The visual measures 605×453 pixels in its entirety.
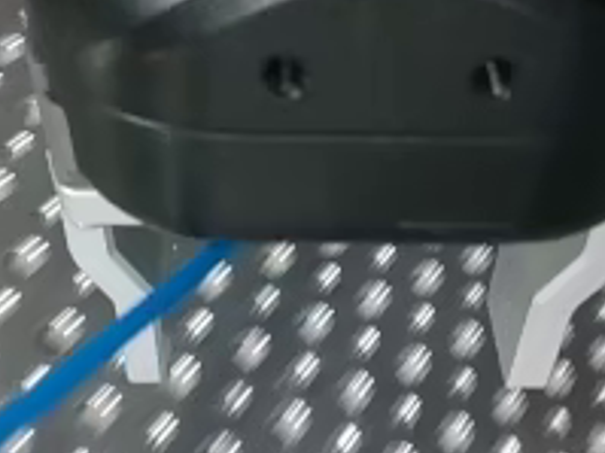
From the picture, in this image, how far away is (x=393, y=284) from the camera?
24.1 cm

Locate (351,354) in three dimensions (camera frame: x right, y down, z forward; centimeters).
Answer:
(1.2, 3.1, 22.5)

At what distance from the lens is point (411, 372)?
22.9 cm

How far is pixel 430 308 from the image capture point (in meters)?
0.24

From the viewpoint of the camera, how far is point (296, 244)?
0.24 metres

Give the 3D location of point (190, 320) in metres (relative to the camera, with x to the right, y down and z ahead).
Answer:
(-0.026, 0.022, 0.214)

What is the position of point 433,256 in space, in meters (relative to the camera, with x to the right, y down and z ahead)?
(0.035, 0.008, 0.250)

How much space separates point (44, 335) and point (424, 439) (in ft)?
0.30

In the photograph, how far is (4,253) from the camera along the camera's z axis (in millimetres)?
206

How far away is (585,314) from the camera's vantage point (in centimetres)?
25.9

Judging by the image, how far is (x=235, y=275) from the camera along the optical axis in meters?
0.23

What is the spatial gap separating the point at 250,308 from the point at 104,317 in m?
0.04

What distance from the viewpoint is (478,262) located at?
0.837 ft

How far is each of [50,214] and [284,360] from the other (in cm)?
6.5

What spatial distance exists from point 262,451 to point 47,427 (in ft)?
0.15

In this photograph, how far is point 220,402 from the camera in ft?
0.68

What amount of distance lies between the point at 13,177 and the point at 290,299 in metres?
0.07
